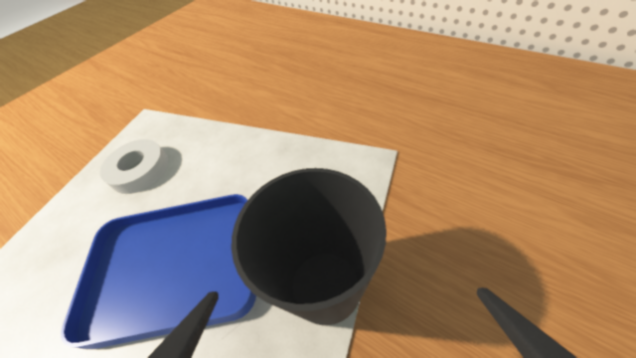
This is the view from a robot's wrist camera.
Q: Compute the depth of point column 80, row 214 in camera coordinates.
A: 12.8 inches
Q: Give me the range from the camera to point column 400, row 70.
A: 16.6 inches
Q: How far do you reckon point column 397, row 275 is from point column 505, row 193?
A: 5.4 inches
